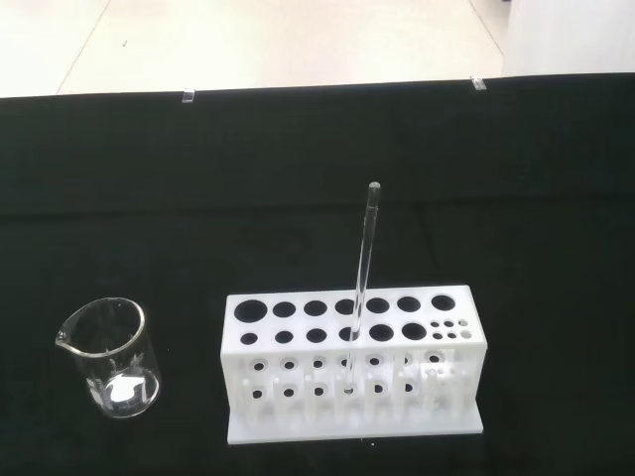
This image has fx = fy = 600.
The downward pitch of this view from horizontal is 40°.
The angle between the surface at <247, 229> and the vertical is 90°.
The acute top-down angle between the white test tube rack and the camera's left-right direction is 1°.
